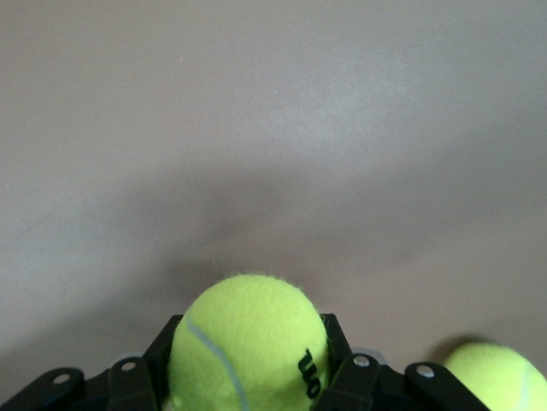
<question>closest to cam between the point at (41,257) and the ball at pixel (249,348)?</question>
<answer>the ball at pixel (249,348)</answer>
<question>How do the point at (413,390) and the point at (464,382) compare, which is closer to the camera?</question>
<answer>the point at (413,390)</answer>
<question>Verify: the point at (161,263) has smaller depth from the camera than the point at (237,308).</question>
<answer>no</answer>
